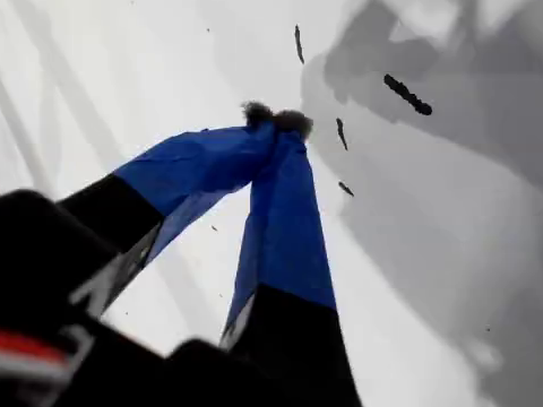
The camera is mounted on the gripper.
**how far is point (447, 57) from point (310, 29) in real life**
0.055 m

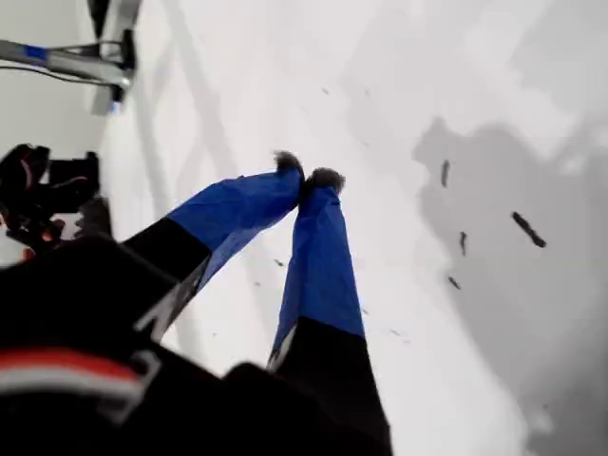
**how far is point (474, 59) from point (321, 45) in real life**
0.120 m

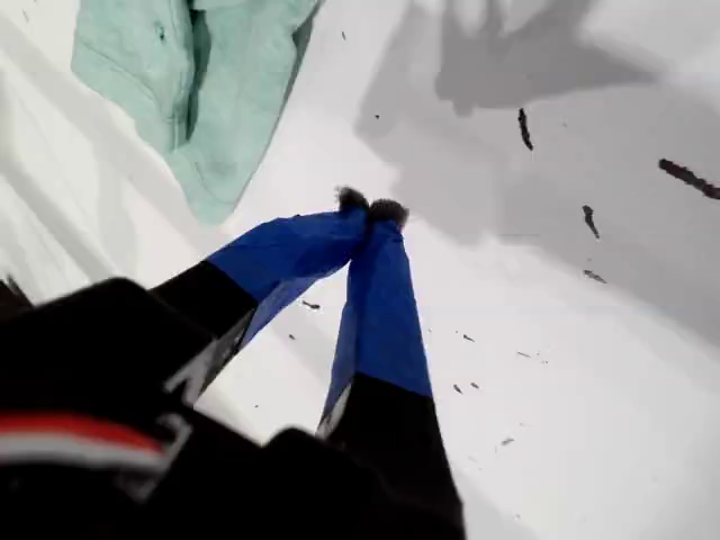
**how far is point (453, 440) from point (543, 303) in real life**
0.106 m

